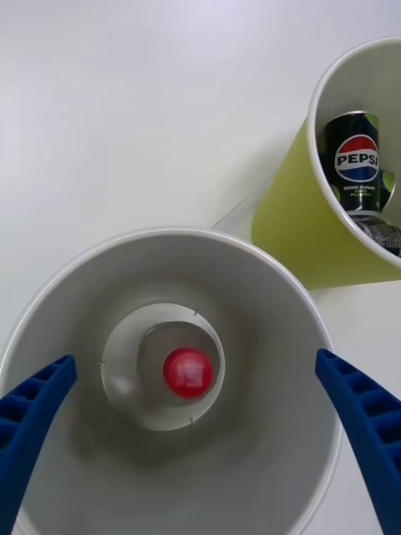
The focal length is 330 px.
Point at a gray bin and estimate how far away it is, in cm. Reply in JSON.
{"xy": [276, 292], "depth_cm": 23.6}
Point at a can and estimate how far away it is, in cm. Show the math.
Pixel: (352, 163)
Opposite edges: (350, 112), (353, 212)
Size in pixels = √((353 - 350)² + (212 - 112)²) = 100 px
Real size ≈ 10.2 cm
Depth = focal length · real size / size in pixels = 330 · 10.2 / 100 = 33.7 cm
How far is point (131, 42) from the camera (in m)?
0.47
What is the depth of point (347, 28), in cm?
52.3
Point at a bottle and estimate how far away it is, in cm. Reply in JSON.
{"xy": [187, 372], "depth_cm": 29.9}
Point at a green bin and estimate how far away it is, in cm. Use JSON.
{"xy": [289, 226], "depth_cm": 31.7}
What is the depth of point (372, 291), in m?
0.47
